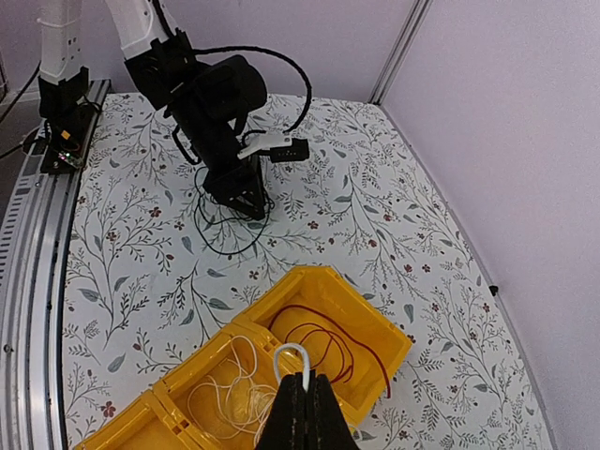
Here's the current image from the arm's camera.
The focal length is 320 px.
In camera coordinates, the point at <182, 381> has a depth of 11.3 inches.
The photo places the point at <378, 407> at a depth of 14.2 inches.
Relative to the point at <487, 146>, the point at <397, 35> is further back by 6.7 inches.
